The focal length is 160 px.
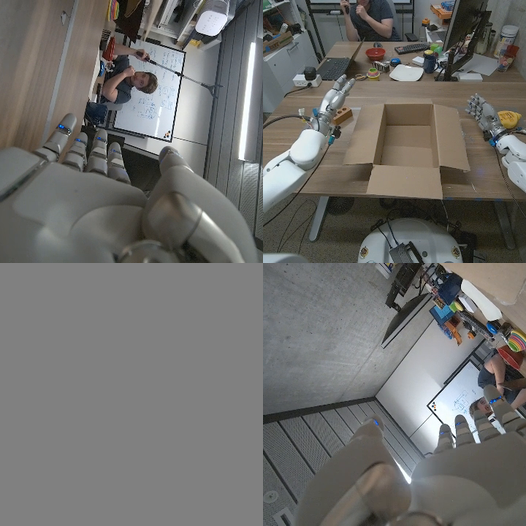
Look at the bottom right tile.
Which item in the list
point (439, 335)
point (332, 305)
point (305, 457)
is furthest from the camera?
point (439, 335)

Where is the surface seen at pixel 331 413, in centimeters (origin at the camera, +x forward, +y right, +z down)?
(201.7, -69.7, 20.3)

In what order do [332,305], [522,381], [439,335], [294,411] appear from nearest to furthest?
[522,381] → [332,305] → [294,411] → [439,335]

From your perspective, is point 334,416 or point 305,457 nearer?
point 305,457

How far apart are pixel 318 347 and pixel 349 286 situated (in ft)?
1.589

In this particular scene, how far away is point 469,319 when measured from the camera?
101.9 centimetres

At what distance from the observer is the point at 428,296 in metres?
0.845

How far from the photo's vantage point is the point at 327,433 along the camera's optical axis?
178.3 cm

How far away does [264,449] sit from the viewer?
4.481 ft

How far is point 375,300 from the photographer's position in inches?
56.60

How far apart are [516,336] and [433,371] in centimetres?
184.1

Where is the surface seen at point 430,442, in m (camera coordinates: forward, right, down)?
(2.411, 0.569, 0.691)

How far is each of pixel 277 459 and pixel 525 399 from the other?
75.52 inches

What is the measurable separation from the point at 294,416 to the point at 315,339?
764mm

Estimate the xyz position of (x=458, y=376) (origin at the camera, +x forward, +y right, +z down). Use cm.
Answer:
(192.0, 80.4, -20.6)

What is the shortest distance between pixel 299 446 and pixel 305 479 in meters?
0.285

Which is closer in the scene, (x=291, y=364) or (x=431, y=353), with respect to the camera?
(x=291, y=364)

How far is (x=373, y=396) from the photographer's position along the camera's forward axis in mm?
2837

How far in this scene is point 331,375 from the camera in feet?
5.752

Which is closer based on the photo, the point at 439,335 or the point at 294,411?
the point at 294,411

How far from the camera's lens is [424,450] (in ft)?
8.087

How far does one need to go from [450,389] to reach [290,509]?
5.854 ft

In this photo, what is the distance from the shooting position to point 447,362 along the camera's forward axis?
7.324ft
